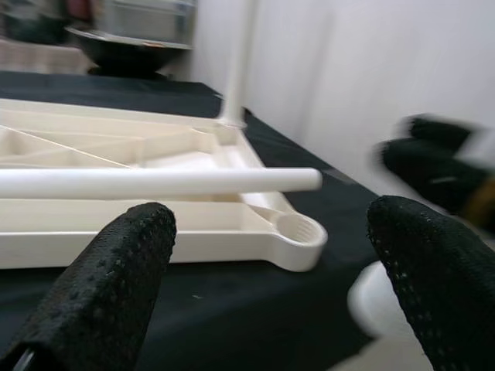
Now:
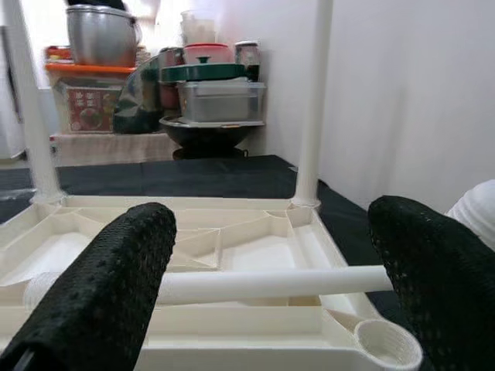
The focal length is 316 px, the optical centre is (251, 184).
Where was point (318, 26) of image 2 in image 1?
out of view
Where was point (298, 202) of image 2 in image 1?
[224, 122]
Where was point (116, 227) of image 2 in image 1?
on the gripper
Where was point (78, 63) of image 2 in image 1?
out of view
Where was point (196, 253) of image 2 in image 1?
[119, 161]
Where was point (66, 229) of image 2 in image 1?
out of view
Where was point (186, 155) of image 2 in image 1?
[101, 73]
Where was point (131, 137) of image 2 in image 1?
[30, 47]
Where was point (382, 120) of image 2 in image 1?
[310, 49]
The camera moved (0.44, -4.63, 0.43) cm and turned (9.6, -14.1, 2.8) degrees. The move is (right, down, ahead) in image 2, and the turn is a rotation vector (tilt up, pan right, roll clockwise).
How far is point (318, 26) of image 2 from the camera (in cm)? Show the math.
In image 1: out of view, so can't triangulate
Estimated depth ≈ 42.9 cm
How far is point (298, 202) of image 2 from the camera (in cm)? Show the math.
In image 1: (224, 122)
Lens distortion: small
Corrected for the turn = (224, 122) rotated by (-9.6, 14.1, -2.8) degrees = (301, 175)
Parallax in y = 175 - 202 = -27 px
Pixels from centre = 175 - 184 = -9 px
Depth = (focal length * move down - pixels from centre * move ahead) / parallax = (316 * (-4.63) - (-9) * 0.43) / (-27) = (-1463.08 - (-3.87)) / (-27) = -1459.21 / (-27) = 54.0 cm
